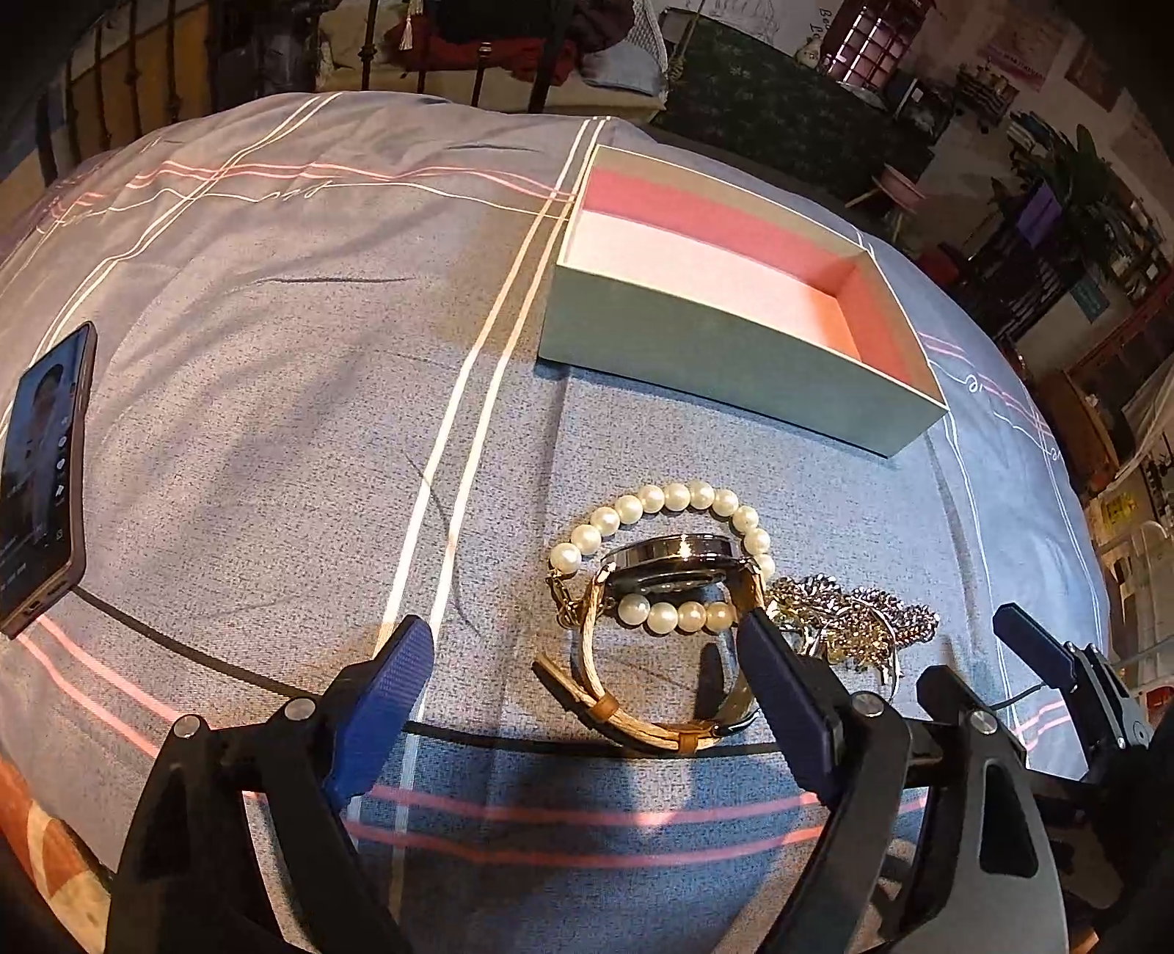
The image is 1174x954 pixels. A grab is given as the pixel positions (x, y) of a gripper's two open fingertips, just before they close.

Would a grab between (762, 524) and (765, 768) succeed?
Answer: No

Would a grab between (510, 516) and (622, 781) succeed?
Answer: No

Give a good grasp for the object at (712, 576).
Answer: [[597, 530], [708, 779]]

